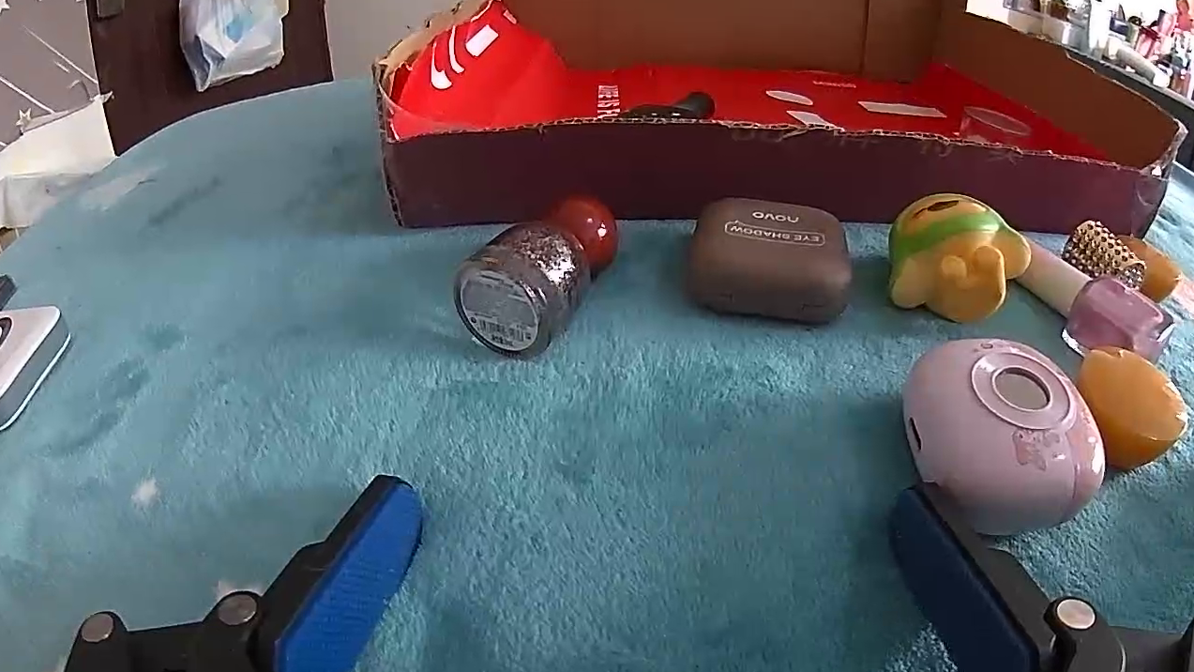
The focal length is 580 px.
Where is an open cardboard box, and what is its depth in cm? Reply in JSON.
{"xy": [751, 175], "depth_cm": 19.1}
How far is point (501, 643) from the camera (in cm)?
8.5
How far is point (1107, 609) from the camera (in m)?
0.082
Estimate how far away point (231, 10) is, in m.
0.602
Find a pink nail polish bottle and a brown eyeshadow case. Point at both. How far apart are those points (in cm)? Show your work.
Pink nail polish bottle: pixel (1111, 315), depth ~ 14.1 cm
Brown eyeshadow case: pixel (766, 269), depth ~ 15.5 cm
Gap across the image ~ 11.5 cm
Depth gap = 15.5 - 14.1 = 1.4 cm
Straight-line distance = sqrt(gap across the image**2 + depth gap**2) = sqrt(11.5**2 + 1.4**2) = 11.6 cm
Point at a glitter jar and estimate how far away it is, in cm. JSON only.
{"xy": [522, 293], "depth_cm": 13.7}
